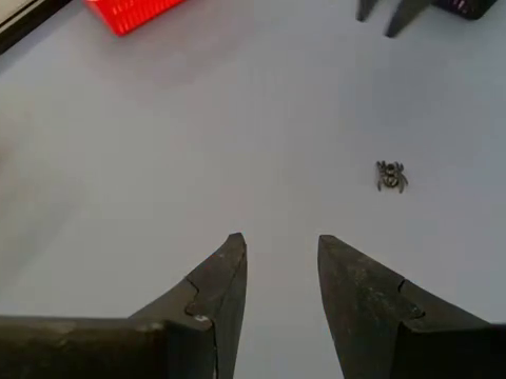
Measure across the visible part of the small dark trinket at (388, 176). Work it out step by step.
Real span ≈ 2.4 cm
Edges: (377, 176), (405, 176)
Apparent span = 405 - 377 = 28 px
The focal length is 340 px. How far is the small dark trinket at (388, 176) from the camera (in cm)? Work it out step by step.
Distance = focal length * real span / apparent span = 340 * 2.4 / 28 = 29.1 cm
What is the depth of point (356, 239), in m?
0.273
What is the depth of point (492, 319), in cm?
24.4
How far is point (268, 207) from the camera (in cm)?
28.9
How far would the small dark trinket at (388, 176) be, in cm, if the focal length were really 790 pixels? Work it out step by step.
Distance = focal length * real span / apparent span = 790 * 2.4 / 28 = 67.7 cm
